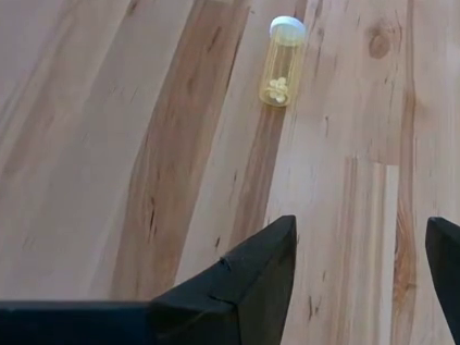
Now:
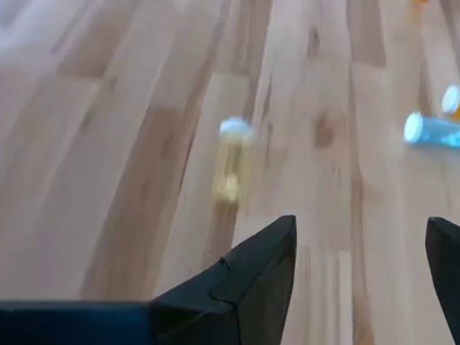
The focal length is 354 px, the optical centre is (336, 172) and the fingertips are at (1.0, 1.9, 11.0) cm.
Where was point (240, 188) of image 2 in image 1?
[289, 91]
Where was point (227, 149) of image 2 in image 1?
[277, 51]
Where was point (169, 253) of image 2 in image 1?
[216, 147]
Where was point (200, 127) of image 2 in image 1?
[249, 24]
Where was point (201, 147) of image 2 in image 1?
[250, 44]
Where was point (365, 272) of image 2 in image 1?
[412, 188]
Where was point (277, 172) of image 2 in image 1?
[328, 78]
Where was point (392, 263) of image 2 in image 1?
[440, 183]
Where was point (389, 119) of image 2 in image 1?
[450, 34]
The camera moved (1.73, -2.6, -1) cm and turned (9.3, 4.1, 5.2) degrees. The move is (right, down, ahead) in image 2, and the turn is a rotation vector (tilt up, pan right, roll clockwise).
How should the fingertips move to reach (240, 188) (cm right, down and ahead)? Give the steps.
Match in image 1: (289, 91)
Lens distortion: small
With the camera's turn undone = (289, 91) rotated by (-9.3, -4.1, -5.2) degrees = (260, 155)
Parallax in y = 155 - 188 = -33 px
Pixels from centre = 155 - 172 = -17 px
Depth = (focal length * move down - pixels from centre * move ahead) / parallax = (354 * (-2.6) - (-17) * (-1)) / (-33) = (-920.4 - 17) / (-33) = -937.4 / (-33) = 28.4 cm
Right of the camera = (x - centre x) * depth / focal length = (240 - 336) * 28.4 / 354 = -7.7 cm
Down from the camera = (y - centre y) * depth / focal length = (188 - 172) * 28.4 / 354 = 1.3 cm
From the fingertips = (right, down, depth) - fingertips = (-7.7, 1.3, 28.4) - (1.0, 1.9, 11.0) = (-8.7, -0.6, 17.4) cm
If I closed now, would that point be between the fingertips? no
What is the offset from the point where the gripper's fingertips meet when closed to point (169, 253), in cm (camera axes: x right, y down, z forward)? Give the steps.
Match in image 1: (216, 147)
Lens distortion: small
With the camera's turn undone = (216, 147) rotated by (-9.3, -4.1, -5.2) degrees = (187, 217)
Parallax in y = 217 - 253 = -36 px
Pixels from centre = 217 - 172 = 45 px
Depth = (focal length * move down - pixels from centre * move ahead) / parallax = (354 * (-2.6) - 45 * (-1)) / (-36) = (-920.4 - (-45)) / (-36) = -875.4 / (-36) = 24.3 cm
Right of the camera = (x - centre x) * depth / focal length = (169 - 336) * 24.3 / 354 = -11.5 cm
Down from the camera = (y - centre y) * depth / focal length = (253 - 172) * 24.3 / 354 = 5.6 cm
From the fingertips = (right, down, depth) - fingertips = (-11.5, 5.6, 24.3) - (1.0, 1.9, 11.0) = (-12.5, 3.7, 13.3) cm
If I closed now, would that point be between the fingertips? no
